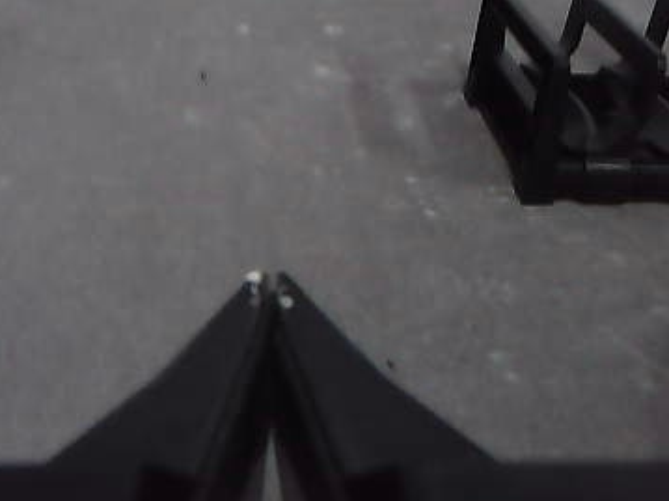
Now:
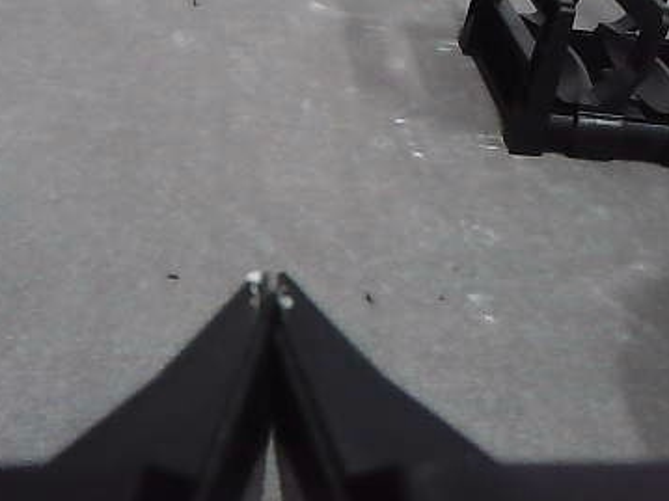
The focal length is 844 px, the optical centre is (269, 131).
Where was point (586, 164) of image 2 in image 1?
[598, 210]
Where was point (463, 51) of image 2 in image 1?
[468, 103]
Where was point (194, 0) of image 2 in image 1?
[203, 76]
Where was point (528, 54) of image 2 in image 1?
[530, 106]
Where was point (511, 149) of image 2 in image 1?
[523, 200]
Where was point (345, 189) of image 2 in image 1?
[360, 254]
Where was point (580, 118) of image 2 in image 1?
[588, 164]
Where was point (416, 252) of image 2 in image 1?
[434, 313]
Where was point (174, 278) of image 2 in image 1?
hidden
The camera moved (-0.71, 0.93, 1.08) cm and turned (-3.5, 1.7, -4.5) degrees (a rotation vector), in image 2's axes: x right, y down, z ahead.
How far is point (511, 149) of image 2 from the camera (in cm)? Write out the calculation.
Match in image 1: (523, 200)
Lens distortion: small
Without the rotation = (523, 200) rotated by (3.5, -1.7, 4.5) degrees = (491, 166)
Shift in x = 491 - 511 = -20 px
Pixels from centre = 491 - 269 = 222 px
Depth = (focal length * move right - pixels from centre * move ahead) / shift = (844 * (-0.71) - 222 * 1.08) / (-20) = (-599.24 - 239.76) / (-20) = -839 / (-20) = 42.0 cm
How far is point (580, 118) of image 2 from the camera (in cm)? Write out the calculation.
Match in image 1: (588, 164)
Lens distortion: small
Without the rotation = (588, 164) rotated by (3.5, -1.7, 4.5) degrees = (558, 136)
Shift in x = 558 - 580 = -22 px
Pixels from centre = 558 - 269 = 289 px
Depth = (focal length * move right - pixels from centre * move ahead) / shift = (844 * (-0.71) - 289 * 1.08) / (-22) = (-599.24 - 312.12) / (-22) = -911.36 / (-22) = 41.4 cm
